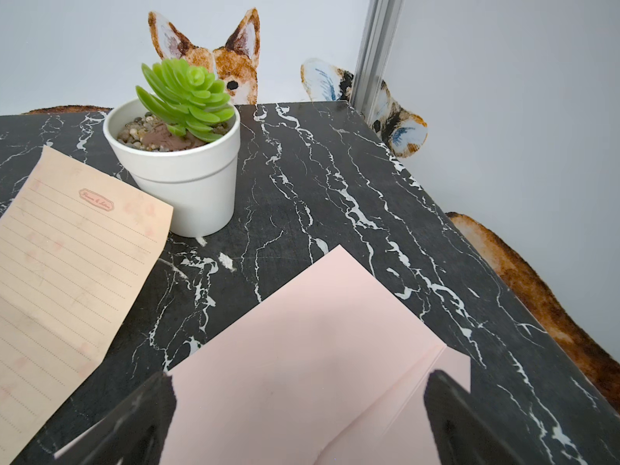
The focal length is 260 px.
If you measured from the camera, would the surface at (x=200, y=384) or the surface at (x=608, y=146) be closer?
surface at (x=200, y=384)
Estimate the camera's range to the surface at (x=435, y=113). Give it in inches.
14.3
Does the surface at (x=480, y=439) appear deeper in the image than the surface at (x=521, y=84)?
nope
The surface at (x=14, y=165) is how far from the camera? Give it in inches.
10.0
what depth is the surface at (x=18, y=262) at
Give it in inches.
7.0
